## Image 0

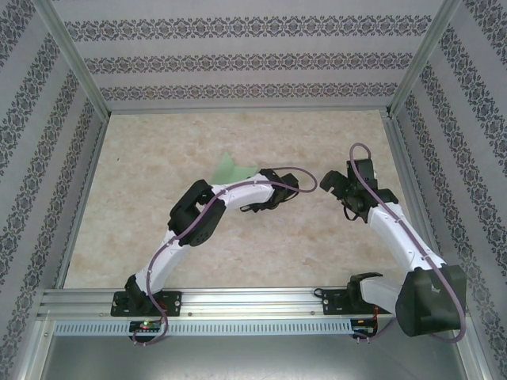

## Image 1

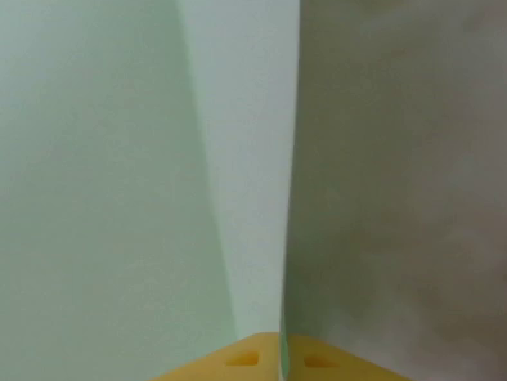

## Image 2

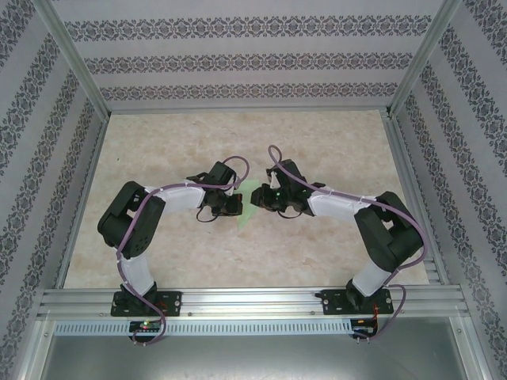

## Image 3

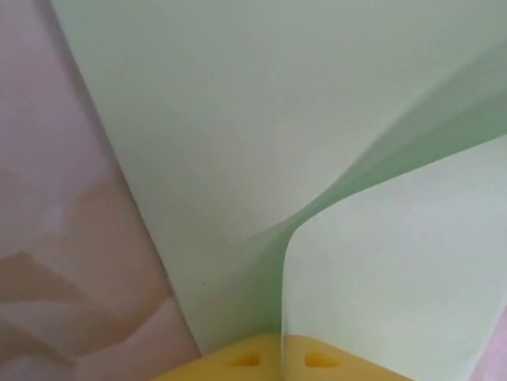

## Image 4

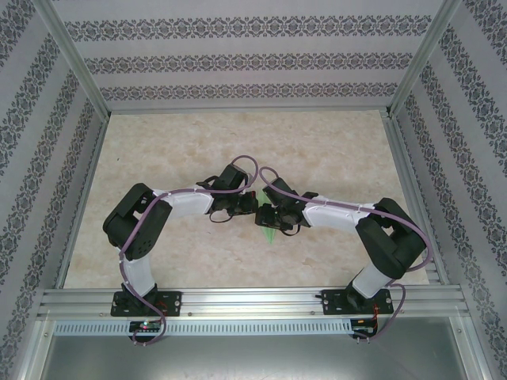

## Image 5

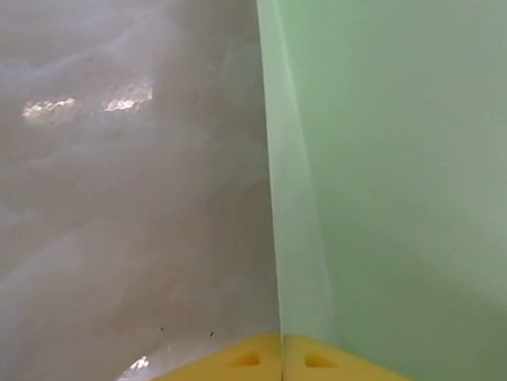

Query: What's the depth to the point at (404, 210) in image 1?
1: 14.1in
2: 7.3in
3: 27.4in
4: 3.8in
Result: 4
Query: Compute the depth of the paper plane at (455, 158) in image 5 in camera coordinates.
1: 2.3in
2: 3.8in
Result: 2
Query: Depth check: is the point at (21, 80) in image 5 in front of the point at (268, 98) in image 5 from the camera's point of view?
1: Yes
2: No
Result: 1
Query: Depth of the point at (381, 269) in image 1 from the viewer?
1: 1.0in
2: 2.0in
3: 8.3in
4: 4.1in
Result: 4
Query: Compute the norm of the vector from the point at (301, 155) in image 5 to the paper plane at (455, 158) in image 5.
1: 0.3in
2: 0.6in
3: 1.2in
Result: 3
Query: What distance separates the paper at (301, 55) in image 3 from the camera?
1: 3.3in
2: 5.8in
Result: 1
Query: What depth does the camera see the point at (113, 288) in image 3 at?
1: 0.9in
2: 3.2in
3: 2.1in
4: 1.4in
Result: 2
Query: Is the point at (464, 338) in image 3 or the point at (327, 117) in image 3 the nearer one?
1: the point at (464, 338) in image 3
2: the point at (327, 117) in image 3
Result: 2
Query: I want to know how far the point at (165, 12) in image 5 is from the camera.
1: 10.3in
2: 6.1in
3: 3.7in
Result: 3
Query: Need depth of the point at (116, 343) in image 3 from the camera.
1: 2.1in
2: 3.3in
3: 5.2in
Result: 2
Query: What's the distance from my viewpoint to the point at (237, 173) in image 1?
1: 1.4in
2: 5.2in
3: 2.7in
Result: 2
